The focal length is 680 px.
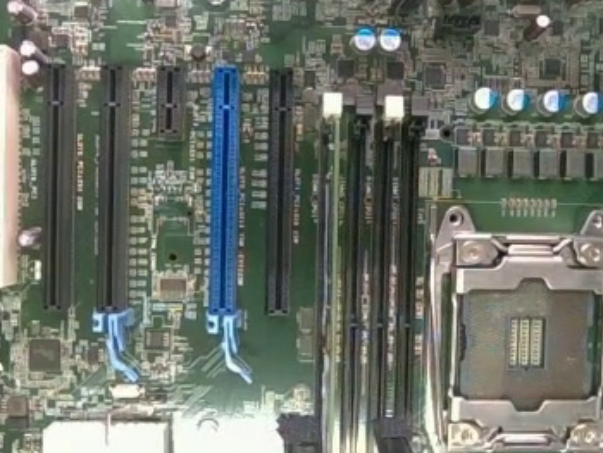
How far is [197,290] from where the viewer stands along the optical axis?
260mm

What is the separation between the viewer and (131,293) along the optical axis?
260 millimetres

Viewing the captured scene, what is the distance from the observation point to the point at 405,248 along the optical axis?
0.260 metres

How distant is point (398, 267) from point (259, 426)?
81 millimetres

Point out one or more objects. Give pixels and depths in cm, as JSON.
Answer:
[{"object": "processor socket", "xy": [521, 324], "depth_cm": 26.0}, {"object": "ram", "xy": [335, 305], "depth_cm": 26.0}]

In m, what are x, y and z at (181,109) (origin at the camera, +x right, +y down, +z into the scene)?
(-0.045, -0.044, 0.255)

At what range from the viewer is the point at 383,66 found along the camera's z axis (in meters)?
0.260

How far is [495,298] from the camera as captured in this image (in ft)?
0.852

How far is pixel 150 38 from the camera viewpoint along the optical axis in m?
0.258

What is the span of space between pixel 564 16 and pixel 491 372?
142mm

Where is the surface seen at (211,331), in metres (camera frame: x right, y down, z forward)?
(-0.032, 0.038, 0.246)

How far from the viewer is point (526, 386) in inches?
10.27

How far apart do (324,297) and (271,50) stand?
0.096 metres

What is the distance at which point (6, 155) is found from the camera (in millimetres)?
245

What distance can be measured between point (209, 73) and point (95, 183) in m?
0.060
